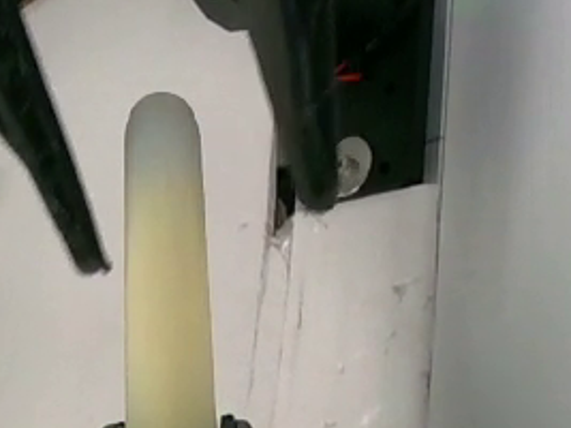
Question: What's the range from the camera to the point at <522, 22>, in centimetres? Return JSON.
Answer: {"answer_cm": 38}

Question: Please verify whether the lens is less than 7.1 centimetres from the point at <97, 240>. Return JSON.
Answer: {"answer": false}

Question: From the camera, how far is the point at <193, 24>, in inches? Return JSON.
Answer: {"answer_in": 22}

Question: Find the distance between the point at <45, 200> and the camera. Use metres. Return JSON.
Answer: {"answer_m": 0.15}

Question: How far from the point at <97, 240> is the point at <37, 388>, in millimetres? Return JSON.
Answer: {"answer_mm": 450}

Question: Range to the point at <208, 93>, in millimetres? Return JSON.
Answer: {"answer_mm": 534}

